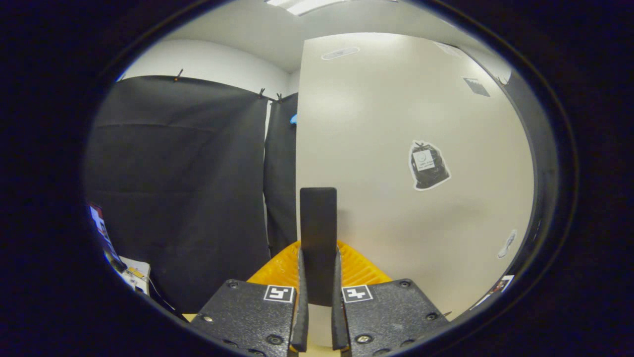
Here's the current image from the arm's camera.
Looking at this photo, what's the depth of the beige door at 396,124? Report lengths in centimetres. It's roughly 16.9 centimetres from the lens.
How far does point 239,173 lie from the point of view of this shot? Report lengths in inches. Looks like 31.8 inches.
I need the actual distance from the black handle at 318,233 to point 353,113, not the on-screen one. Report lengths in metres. Looks like 0.178 metres.
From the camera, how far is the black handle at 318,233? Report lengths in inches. Around 5.5 inches.
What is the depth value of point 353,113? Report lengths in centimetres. Close to 19.8 centimetres.
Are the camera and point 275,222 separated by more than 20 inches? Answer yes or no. Yes.
